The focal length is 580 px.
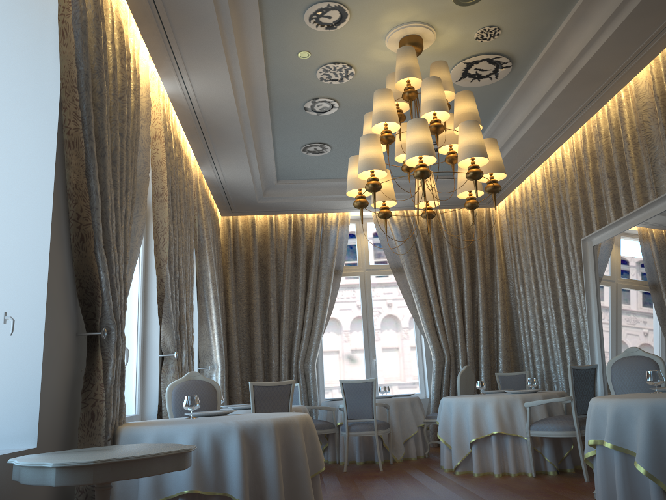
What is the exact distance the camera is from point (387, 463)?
772cm

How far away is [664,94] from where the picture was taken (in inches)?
233

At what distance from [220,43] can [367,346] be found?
6367 millimetres

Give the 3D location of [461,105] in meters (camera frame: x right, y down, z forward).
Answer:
(1.17, -1.31, 5.23)

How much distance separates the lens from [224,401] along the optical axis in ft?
27.1

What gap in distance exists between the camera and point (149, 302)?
6.24m

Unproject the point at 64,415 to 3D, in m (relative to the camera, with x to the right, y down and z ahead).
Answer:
(-1.67, 1.03, 3.59)

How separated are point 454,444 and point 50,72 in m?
5.41

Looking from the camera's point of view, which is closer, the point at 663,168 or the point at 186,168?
the point at 663,168

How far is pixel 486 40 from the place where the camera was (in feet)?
19.0

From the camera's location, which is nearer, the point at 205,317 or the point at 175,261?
the point at 175,261

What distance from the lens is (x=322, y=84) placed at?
6.48 m

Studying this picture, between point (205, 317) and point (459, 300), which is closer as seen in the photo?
point (205, 317)

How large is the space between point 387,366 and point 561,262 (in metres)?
8.96

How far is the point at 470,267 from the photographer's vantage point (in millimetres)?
10406

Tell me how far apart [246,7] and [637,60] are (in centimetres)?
392

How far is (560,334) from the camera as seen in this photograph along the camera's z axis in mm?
8375

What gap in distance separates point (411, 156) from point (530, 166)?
14.9ft

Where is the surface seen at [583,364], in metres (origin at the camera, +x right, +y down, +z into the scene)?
(3.36, 1.54, 7.76)

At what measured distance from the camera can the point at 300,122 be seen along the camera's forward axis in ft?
24.1

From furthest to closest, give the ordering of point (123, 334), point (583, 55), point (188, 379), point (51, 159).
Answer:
point (583, 55)
point (188, 379)
point (123, 334)
point (51, 159)

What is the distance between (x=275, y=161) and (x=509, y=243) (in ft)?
14.4

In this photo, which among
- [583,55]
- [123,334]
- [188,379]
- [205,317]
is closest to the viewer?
[123,334]
